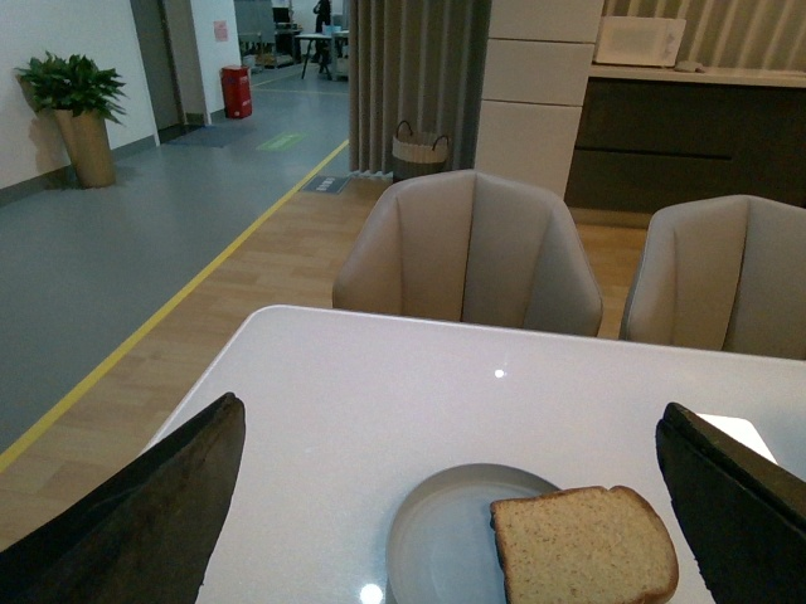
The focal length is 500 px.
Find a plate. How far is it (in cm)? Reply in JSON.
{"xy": [441, 546], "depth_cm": 45.2}
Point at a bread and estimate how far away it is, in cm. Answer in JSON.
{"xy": [592, 544], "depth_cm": 43.8}
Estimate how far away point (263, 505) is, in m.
0.497
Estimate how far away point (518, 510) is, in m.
0.472
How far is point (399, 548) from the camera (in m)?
0.452
